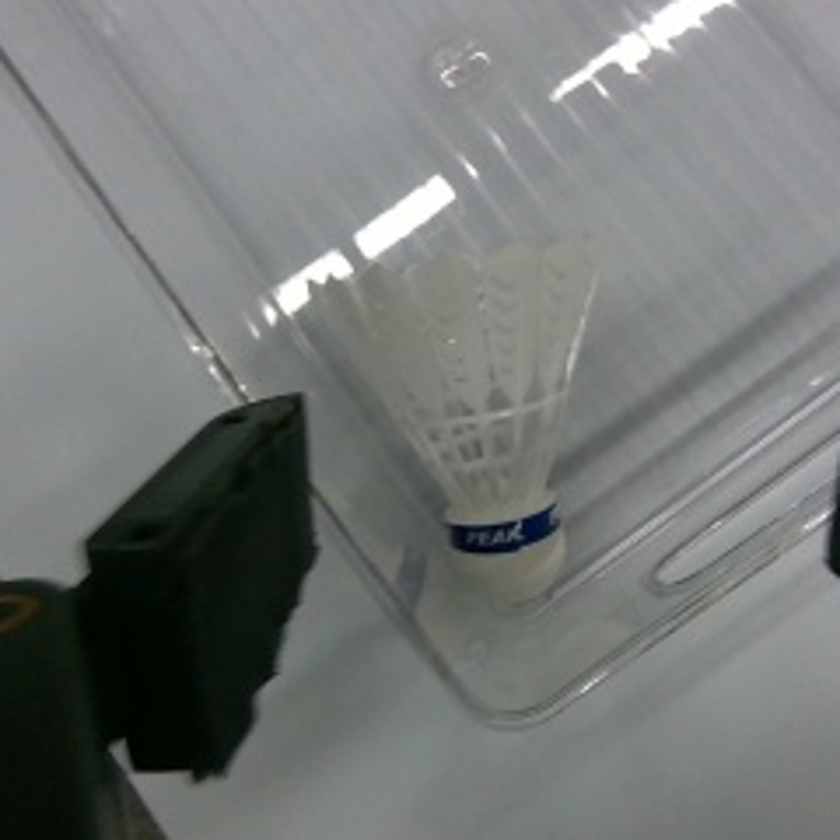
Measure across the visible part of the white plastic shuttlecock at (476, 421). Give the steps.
Actual span: about 7.8 cm
Opposite edges: (451, 255), (504, 598)
Span in pixels = sqrt((504 - 451)^2 + (598 - 255)^2) = 347 px
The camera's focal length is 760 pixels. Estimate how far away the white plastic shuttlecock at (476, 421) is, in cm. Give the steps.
Distance from the camera = focal length * actual span / span in pixels = 760 * 7.8 / 347 = 17.1 cm
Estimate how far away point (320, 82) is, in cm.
20.0
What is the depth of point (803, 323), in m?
0.19
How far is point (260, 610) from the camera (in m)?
0.09
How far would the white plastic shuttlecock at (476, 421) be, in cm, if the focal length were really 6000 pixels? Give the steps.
Distance from the camera = focal length * actual span / span in pixels = 6000 * 7.8 / 347 = 134.9 cm
